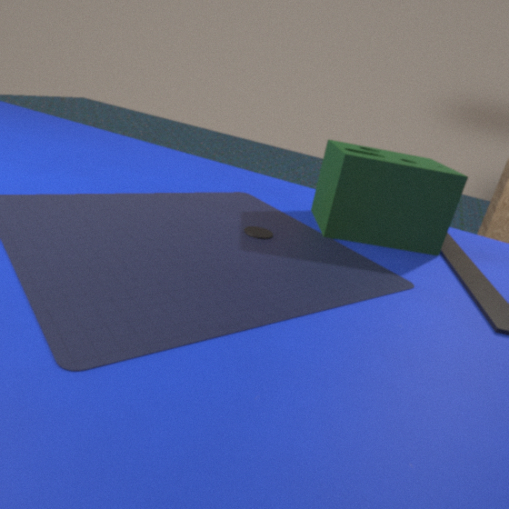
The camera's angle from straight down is 68°.
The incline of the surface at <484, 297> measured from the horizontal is 0°.
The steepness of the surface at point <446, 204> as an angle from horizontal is 90°.
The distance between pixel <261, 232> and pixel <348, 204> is 8.2 cm.
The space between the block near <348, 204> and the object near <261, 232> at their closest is 5.1 cm.
